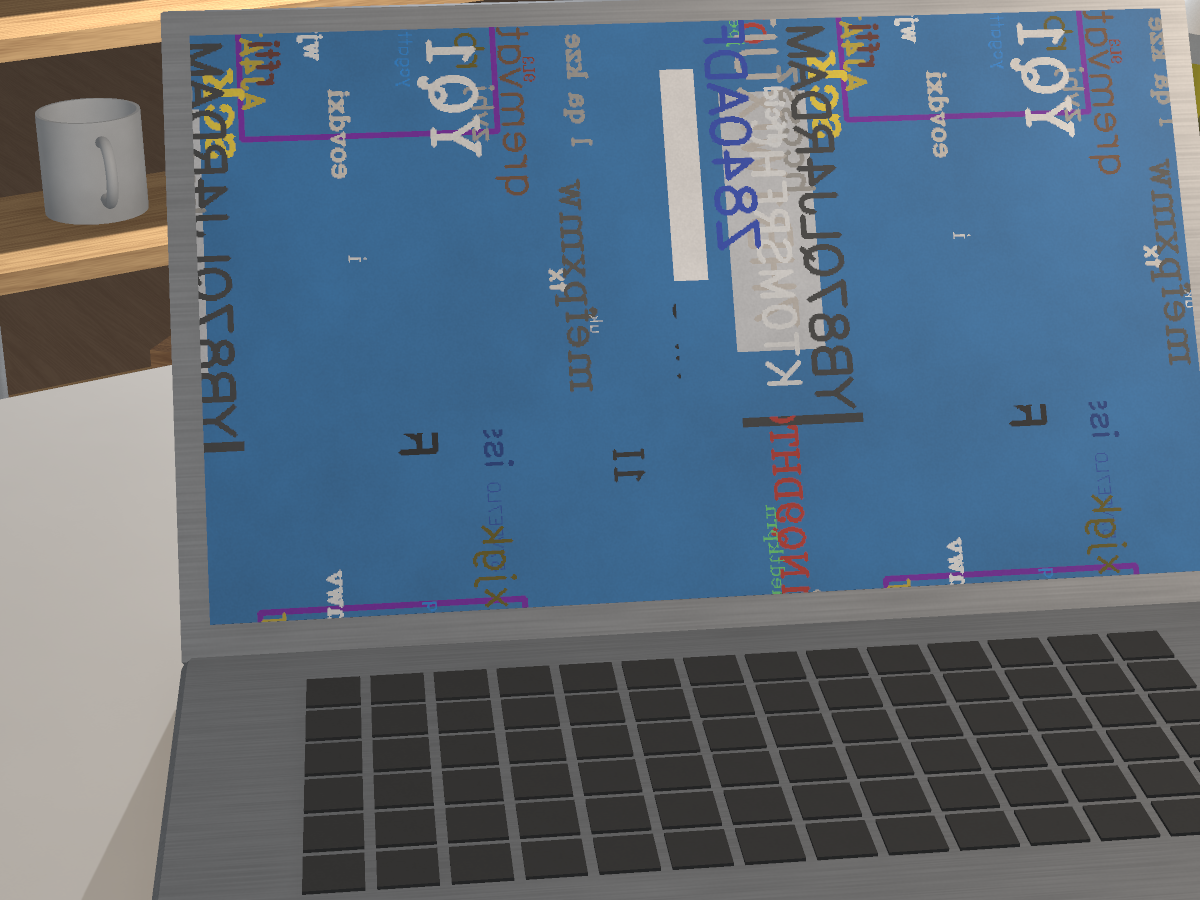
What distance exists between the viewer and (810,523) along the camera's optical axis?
70.2 cm

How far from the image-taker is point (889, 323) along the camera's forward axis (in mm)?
716

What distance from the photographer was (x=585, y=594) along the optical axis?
692mm

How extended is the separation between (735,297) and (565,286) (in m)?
0.055

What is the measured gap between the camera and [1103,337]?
0.721m

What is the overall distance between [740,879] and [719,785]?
45mm

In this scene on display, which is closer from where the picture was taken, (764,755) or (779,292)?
(764,755)

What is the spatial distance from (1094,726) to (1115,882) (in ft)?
0.259

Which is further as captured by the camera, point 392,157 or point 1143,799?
point 392,157

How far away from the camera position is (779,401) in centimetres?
70.8

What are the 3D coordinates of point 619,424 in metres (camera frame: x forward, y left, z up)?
(0.702, -0.006, 0.008)

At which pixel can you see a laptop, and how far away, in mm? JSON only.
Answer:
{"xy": [685, 451], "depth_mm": 702}

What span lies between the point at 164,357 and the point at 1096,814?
1536 mm

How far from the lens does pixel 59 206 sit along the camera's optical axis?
1.916m

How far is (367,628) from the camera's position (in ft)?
2.245

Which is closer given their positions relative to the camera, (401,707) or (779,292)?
(401,707)

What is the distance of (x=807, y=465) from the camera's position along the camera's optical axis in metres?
0.705

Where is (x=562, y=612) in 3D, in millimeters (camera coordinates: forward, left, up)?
(691, 12, -51)
